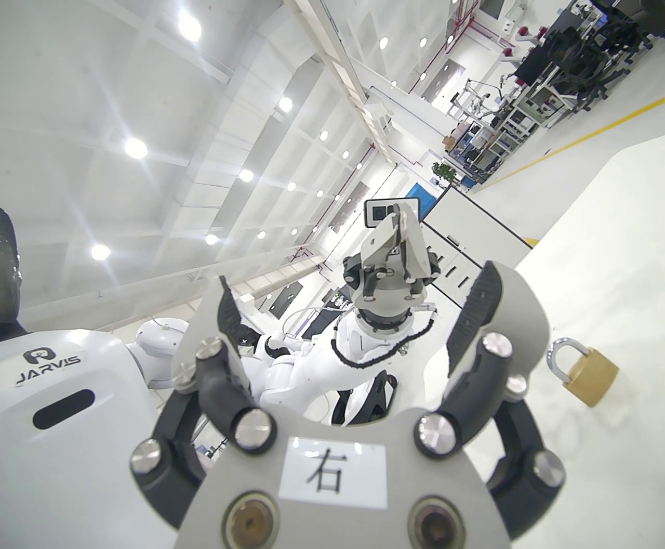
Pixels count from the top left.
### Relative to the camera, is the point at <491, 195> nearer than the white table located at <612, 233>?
no

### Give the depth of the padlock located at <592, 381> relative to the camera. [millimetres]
That's 222 millimetres.

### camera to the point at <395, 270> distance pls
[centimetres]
Estimated at 24.6 centimetres.

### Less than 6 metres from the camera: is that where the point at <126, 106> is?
yes

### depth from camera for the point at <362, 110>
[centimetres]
About 562.9 centimetres.

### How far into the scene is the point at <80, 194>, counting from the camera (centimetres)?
Maybe 270.5 centimetres.

